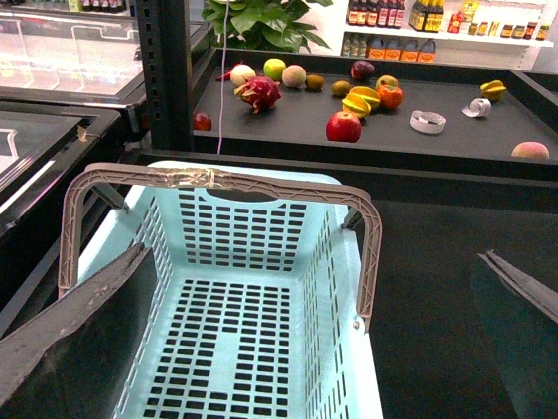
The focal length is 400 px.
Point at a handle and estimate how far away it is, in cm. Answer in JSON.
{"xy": [100, 175], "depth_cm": 35.6}
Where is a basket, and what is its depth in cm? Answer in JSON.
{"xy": [257, 332], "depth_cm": 57.5}
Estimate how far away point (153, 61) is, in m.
0.764
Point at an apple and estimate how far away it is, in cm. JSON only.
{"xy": [344, 126], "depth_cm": 105.5}
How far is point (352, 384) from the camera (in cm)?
34.3
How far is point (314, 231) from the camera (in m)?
0.612
